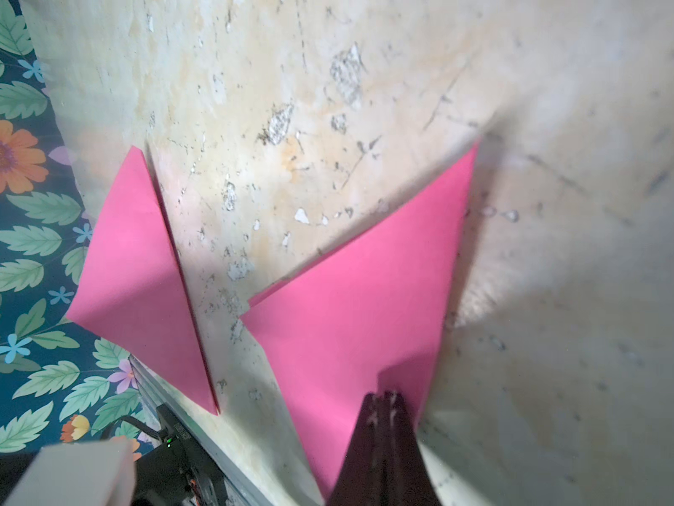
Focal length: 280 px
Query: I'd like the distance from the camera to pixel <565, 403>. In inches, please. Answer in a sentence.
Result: Measured from the camera, pixel <565, 403> is 2.2 inches away.
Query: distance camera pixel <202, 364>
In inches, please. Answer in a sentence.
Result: The depth of pixel <202, 364> is 9.2 inches.
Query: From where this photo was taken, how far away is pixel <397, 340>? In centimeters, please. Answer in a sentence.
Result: In camera coordinates, pixel <397, 340> has a depth of 8.2 centimeters.
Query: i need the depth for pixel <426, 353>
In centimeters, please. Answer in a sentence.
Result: The z-distance from the camera to pixel <426, 353> is 7.5 centimeters.
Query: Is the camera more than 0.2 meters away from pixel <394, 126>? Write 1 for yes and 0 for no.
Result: 0
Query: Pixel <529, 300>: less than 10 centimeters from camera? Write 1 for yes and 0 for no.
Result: 1
